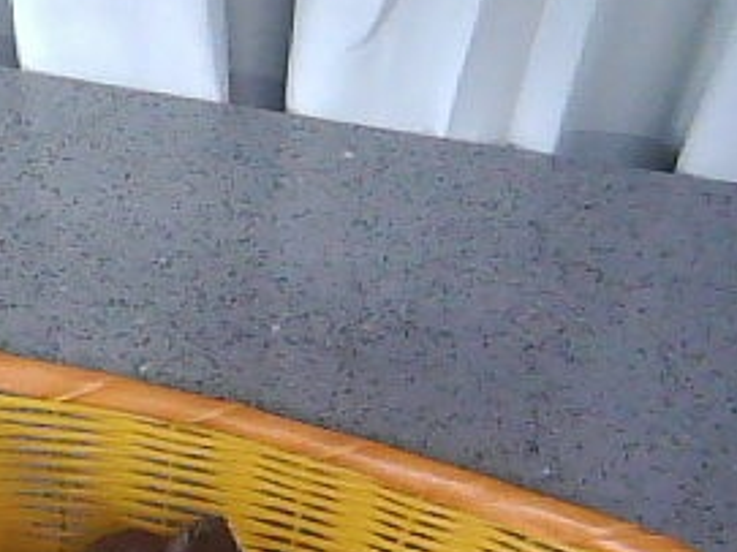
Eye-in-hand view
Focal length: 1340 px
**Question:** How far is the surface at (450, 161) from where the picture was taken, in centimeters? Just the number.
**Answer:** 62.0

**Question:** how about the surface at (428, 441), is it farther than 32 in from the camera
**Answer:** No.

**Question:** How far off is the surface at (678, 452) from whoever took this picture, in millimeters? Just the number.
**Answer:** 538

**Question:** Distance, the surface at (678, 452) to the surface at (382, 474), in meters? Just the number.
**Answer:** 0.151

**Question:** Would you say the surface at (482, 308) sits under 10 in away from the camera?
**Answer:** No.

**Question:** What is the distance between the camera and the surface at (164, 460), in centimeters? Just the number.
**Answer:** 45.1

